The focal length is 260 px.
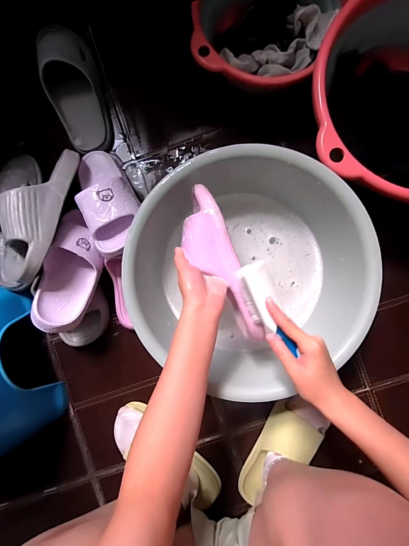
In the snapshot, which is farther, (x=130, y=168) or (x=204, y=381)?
(x=130, y=168)

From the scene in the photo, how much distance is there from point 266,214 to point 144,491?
459 millimetres

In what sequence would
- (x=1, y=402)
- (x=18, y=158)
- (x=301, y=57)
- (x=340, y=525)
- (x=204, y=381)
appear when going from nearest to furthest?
(x=340, y=525)
(x=204, y=381)
(x=1, y=402)
(x=301, y=57)
(x=18, y=158)

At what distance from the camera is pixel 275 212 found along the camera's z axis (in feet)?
1.676

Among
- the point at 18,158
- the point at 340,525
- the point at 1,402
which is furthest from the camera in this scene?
the point at 18,158

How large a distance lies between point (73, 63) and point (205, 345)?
1.907 feet

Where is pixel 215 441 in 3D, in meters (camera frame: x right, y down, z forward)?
(0.024, 0.354, 0.542)

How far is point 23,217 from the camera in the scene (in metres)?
0.415

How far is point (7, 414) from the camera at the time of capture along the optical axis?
0.439 metres

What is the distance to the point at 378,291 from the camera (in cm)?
38.8

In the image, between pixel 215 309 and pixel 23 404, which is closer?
pixel 215 309

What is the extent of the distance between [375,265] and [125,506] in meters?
0.439

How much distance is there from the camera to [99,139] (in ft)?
1.789

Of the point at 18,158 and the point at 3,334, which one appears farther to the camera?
the point at 18,158

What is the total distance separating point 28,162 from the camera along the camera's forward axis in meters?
0.531

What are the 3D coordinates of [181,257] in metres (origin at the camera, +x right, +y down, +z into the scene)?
(-0.033, -0.022, 0.371)

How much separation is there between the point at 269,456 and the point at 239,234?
419 millimetres

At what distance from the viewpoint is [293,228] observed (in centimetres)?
51.2

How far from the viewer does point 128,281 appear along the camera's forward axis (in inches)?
16.07

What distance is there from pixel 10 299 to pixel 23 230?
20.3cm

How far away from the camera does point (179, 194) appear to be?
1.726 feet

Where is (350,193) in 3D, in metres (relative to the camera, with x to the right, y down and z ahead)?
(0.220, -0.120, 0.389)

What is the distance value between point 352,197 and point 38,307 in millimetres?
532
